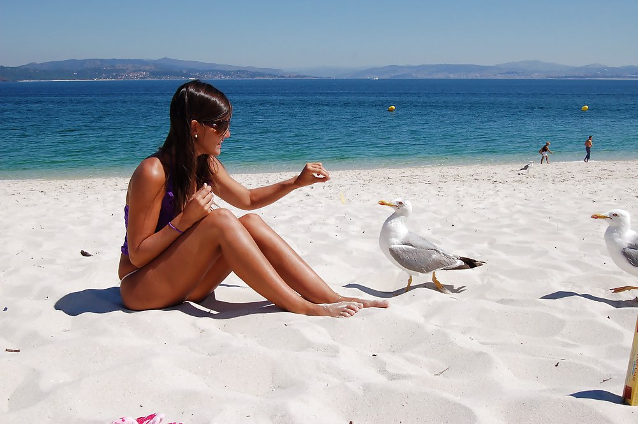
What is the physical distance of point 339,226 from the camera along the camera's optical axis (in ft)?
19.7

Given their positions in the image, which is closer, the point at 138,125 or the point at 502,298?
the point at 502,298

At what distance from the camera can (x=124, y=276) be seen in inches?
130

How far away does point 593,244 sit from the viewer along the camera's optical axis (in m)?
4.93

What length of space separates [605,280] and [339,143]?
58.4 feet

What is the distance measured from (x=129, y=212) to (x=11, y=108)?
48.4m

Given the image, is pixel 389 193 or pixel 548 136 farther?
pixel 548 136

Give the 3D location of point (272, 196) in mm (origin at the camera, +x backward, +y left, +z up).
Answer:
(-3822, 342, 113)

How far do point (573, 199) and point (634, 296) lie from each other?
4.20 m

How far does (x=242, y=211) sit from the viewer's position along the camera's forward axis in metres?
7.46

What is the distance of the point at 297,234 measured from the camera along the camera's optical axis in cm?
554

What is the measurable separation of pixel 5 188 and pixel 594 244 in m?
11.1

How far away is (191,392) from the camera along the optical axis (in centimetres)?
219

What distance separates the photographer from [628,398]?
2.02 m

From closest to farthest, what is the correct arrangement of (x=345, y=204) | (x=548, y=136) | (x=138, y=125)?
1. (x=345, y=204)
2. (x=548, y=136)
3. (x=138, y=125)

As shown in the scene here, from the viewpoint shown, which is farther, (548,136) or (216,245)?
(548,136)

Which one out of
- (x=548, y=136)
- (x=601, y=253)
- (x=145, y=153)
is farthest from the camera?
(x=548, y=136)

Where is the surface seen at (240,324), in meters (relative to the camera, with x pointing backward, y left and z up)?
(-3.09, 0.47, -0.67)

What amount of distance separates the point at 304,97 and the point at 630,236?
68930 millimetres

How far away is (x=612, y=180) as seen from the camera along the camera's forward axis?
404 inches

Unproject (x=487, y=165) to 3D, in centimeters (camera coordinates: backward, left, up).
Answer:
(-1588, -516, 143)

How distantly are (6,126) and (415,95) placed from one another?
205ft

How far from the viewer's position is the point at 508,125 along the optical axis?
94.9 ft
